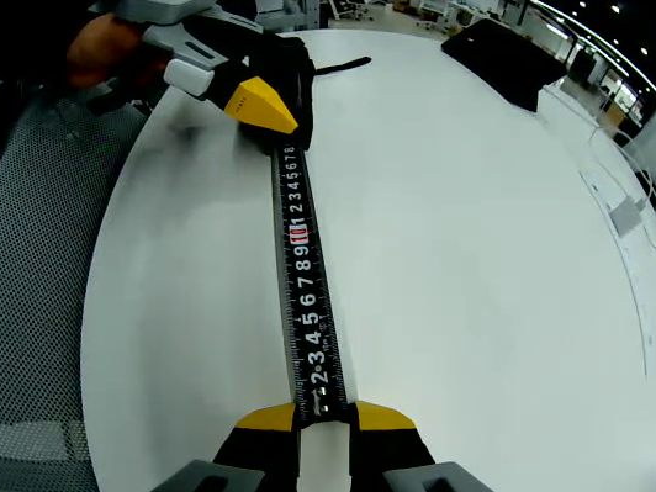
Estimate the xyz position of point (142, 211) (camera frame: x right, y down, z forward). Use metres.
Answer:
(-0.152, -0.033, 0.175)

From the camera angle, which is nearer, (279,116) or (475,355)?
(475,355)

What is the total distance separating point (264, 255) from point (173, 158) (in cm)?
14.5

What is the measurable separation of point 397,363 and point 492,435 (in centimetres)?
8.4

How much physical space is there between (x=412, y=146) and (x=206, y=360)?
22.0 cm

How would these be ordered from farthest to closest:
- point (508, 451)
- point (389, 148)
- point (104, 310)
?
point (389, 148) → point (104, 310) → point (508, 451)

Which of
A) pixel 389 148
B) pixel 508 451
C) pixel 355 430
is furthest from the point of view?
pixel 389 148

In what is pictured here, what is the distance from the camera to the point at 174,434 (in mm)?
103

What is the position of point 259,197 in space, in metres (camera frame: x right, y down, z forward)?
(-0.048, -0.034, 0.177)

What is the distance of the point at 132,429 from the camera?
0.327 ft

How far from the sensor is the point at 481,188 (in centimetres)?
18.7

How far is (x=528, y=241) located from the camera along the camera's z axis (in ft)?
0.543

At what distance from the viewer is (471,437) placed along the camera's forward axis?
105 mm

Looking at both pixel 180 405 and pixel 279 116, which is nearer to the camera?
pixel 180 405

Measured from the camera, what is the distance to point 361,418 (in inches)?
3.18

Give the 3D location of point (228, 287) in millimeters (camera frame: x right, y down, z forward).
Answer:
(-59, 24, 146)

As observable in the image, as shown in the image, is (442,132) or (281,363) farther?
(442,132)

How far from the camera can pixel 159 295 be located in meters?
0.143

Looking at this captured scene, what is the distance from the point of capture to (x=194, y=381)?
0.120 m

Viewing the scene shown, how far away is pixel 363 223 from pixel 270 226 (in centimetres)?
5.9

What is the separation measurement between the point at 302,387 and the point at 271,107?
16.2 centimetres

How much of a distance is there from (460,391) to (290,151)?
0.637 ft

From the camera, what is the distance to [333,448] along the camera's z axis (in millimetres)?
105
